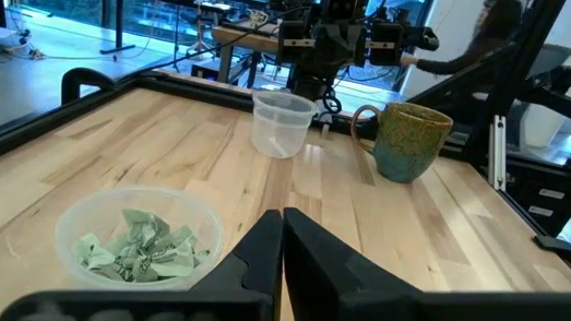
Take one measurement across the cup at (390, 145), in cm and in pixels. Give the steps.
Real size ≈ 12.7 cm
Edges: (378, 170), (411, 104)
Size in the image = √((411 - 378)² + (170 - 104)²) = 74 px
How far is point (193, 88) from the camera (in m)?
0.789
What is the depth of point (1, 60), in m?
3.552
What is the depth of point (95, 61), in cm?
412.7
